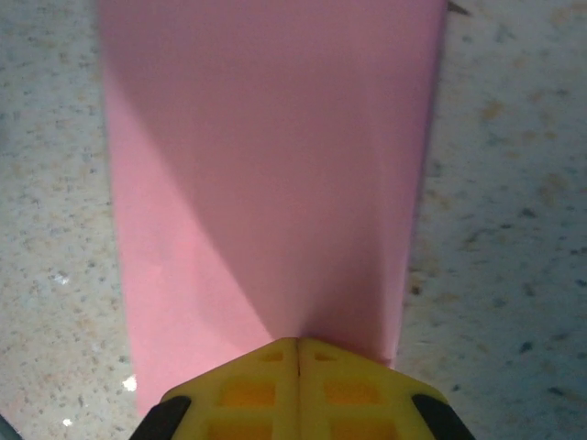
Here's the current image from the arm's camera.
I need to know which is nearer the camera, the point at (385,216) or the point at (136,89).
point at (385,216)
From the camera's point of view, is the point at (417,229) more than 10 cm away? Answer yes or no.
no
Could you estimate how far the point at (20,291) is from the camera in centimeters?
18
